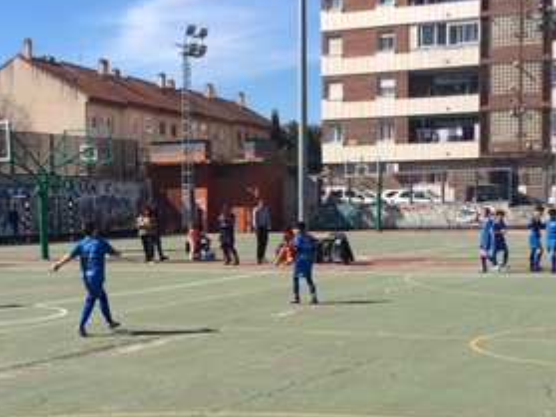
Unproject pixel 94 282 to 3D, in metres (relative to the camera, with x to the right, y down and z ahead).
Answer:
(-2.64, 1.06, 14.37)

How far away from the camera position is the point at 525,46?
6397 centimetres

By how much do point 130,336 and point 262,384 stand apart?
446 centimetres

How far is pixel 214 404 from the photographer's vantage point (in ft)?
30.8

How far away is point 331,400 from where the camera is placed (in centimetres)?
949

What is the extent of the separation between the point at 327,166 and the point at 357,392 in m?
59.6

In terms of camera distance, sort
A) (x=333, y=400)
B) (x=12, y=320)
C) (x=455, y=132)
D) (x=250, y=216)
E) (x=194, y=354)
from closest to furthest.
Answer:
(x=333, y=400)
(x=194, y=354)
(x=12, y=320)
(x=250, y=216)
(x=455, y=132)

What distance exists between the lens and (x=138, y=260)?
1286 inches

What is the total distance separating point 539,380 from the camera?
1044 cm

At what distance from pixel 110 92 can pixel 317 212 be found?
24.7m

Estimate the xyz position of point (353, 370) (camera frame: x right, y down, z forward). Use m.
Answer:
(0.85, 1.82, 11.21)

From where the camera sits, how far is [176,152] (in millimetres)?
58975

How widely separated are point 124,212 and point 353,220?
41.8 ft

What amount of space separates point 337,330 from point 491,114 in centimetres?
5242

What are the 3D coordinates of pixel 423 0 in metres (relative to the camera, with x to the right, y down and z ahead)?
(9.54, -13.52, 67.33)

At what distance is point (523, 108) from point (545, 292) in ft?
150

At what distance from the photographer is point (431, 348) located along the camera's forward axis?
12.8 m

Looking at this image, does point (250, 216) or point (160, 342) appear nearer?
point (160, 342)

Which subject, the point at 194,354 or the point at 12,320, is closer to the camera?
the point at 194,354

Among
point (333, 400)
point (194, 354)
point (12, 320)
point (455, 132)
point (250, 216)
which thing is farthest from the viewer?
point (455, 132)

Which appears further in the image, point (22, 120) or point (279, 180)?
point (22, 120)

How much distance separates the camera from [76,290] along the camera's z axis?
22301 millimetres

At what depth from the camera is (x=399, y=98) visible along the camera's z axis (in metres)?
67.2
